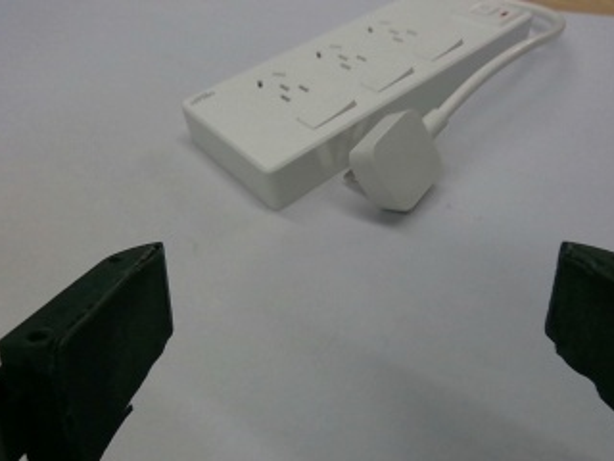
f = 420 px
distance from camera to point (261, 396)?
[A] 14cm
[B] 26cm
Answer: [A] 14cm
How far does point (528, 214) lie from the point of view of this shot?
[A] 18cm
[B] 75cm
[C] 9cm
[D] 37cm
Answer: [A] 18cm
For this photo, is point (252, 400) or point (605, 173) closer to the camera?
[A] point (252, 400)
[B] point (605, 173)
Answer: [A] point (252, 400)
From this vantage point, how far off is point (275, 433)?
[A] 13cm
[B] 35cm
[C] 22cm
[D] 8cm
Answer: [A] 13cm
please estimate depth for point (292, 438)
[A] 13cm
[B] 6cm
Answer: [A] 13cm
